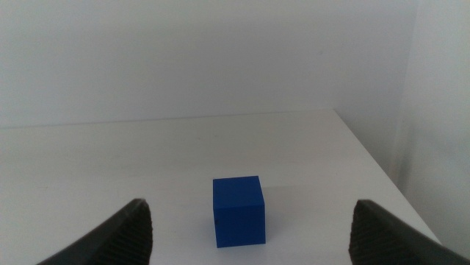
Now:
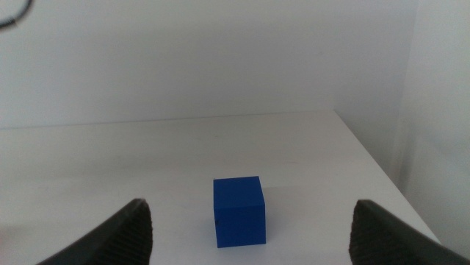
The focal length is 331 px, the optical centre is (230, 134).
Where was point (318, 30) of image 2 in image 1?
[318, 29]
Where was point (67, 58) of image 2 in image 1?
[66, 57]
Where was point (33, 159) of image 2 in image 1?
[32, 158]
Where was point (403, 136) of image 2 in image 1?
[403, 136]
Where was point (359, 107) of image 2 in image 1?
[359, 107]
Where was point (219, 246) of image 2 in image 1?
[218, 246]
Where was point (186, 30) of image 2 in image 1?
[186, 29]
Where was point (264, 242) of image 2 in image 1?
[263, 242]
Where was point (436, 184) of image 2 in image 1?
[436, 184]
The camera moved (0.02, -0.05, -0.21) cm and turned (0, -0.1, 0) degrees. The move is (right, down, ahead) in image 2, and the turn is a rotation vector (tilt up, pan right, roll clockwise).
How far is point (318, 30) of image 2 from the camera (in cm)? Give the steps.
Same point in image 1: (318, 29)
Lens distortion: small
With the camera's turn undone = (318, 29) rotated by (0, 0.1, 0) degrees = (319, 29)
Parallax in x = 319 - 318 = 1 px, too small to triangulate
Estimated depth ≈ 59.6 cm
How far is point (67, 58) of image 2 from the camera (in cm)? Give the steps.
Same point in image 1: (66, 57)
Lens distortion: small
With the camera's turn undone = (66, 57) rotated by (0, 0.1, 0) degrees = (67, 57)
Parallax in y = 57 - 58 = -1 px, too small to triangulate
Estimated depth ≈ 61.2 cm
